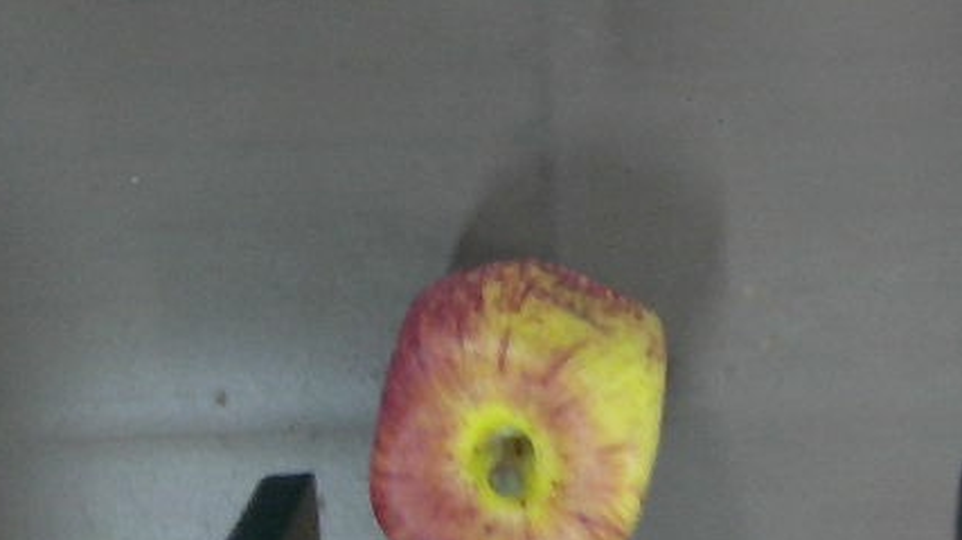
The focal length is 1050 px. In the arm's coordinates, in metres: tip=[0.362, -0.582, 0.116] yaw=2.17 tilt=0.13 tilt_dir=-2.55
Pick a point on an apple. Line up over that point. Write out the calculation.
Apple: at (517, 435)
Spot straight below the gripper: (617, 424)
Offset right in the picture ≈ -0.019 m
Offset up in the picture ≈ -0.004 m
Picture right, in the arm's axes = (cos(yaw), sin(yaw)) = (cos(2.17), sin(2.17)) = (-0.564, 0.826)
Picture up, in the arm's axes = (-sin(yaw), cos(yaw)) = (-0.826, -0.564)
Move = offset right × picture right + offset up × picture up = -0.019 × (-0.564, 0.826) + (-0.004) × (-0.826, -0.564) = (0.014, -0.013) m
Goal = tip + move = (0.362, -0.582) + (0.014, -0.013) = (0.376, -0.595) m
Distance to move = √(0.014² + (-0.013)²) = 0.019 m
Lined up already (within 0.02 m)? 0.019 < 0.02, so yes
